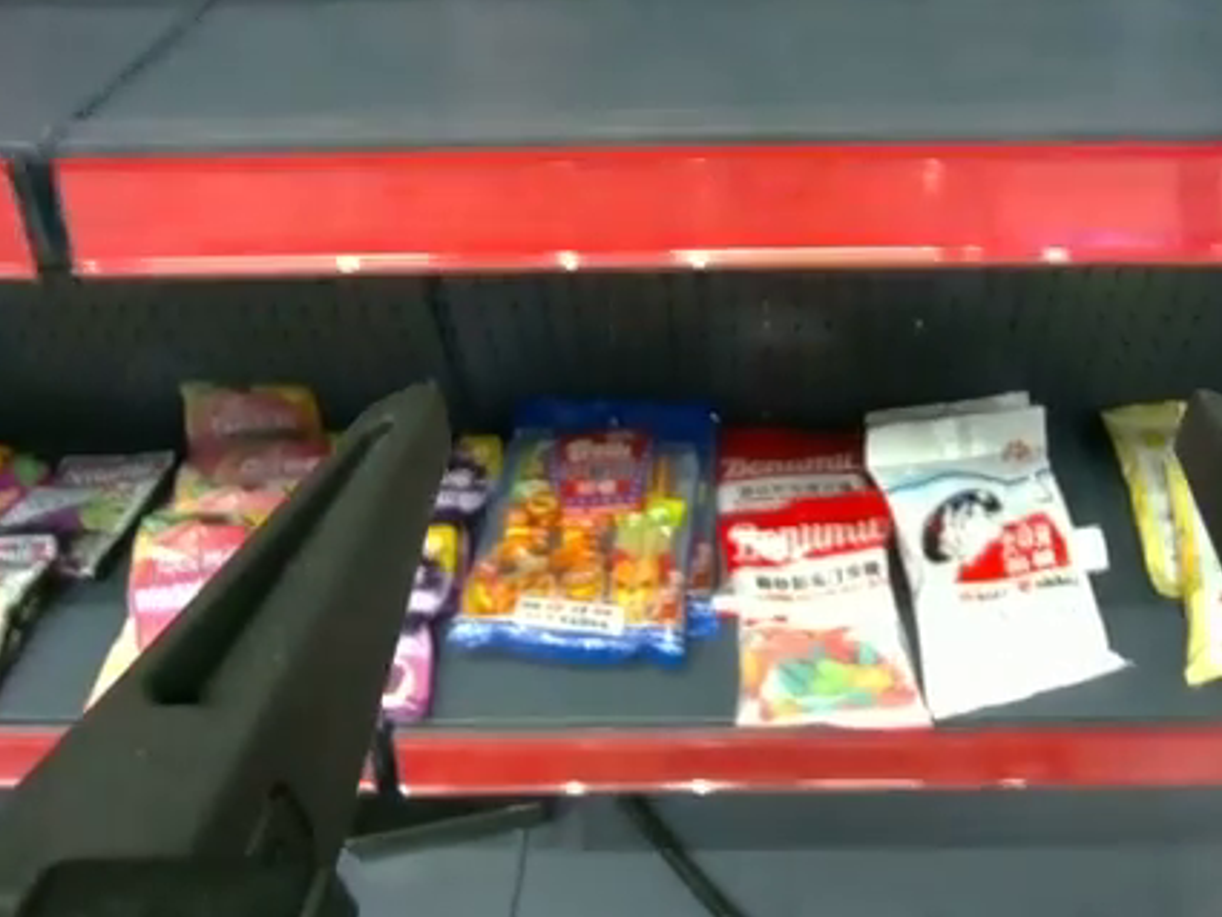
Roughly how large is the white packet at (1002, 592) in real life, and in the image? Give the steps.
Real size ≈ 21.4 cm
Opposite edges: (957, 417), (1029, 696)
Size in the image = √((1029 - 957)² + (696 - 417)²) = 288 px
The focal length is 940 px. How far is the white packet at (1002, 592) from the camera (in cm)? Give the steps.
Depth = focal length · real size / size in the image = 940 · 21.4 / 288 = 69.8 cm
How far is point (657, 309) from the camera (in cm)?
73.1
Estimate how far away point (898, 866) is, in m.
0.937
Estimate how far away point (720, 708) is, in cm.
62.5
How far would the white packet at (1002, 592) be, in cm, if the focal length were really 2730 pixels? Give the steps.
Depth = focal length · real size / size in the image = 2730 · 21.4 / 288 = 202.9 cm
